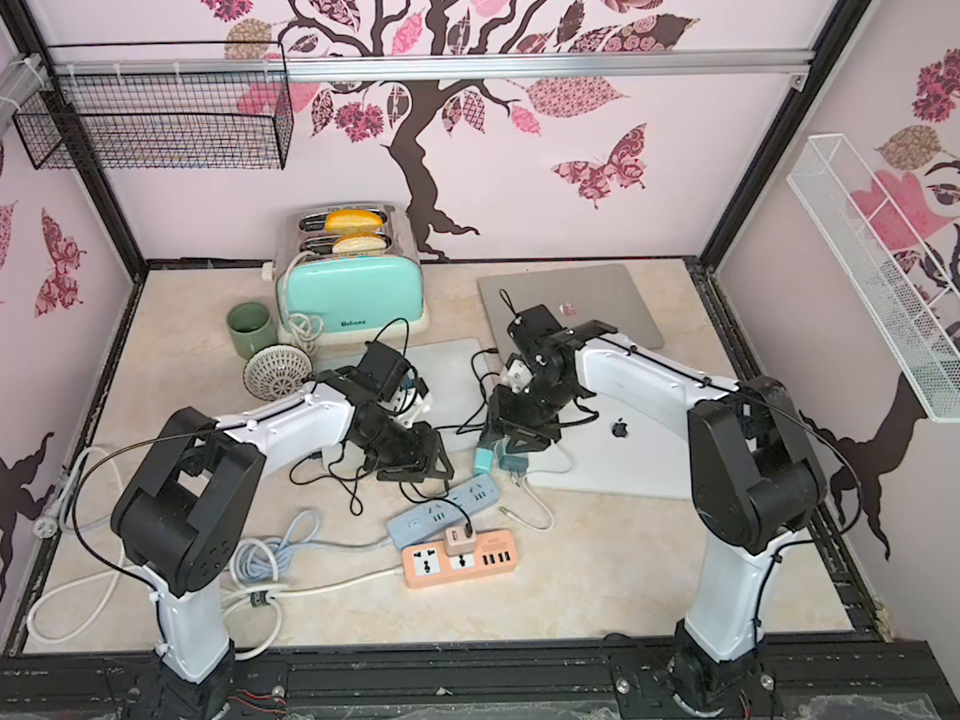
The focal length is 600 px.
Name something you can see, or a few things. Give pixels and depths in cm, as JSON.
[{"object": "orange power strip", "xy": [494, 553], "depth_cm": 83.7}, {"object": "white wire shelf", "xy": [862, 240], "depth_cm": 87.3}, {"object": "black wire basket", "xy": [224, 101], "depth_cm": 95.2}, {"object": "green ceramic cup", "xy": [251, 327], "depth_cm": 107.4}, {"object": "front orange bread slice", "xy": [349, 244], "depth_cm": 99.8}, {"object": "pink charger on orange strip", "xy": [456, 543], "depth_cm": 80.6}]
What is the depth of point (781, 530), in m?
0.522
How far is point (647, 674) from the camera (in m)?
0.761
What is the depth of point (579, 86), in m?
0.995
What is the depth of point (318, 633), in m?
0.803
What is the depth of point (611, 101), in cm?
101.3
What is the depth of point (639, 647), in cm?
76.1
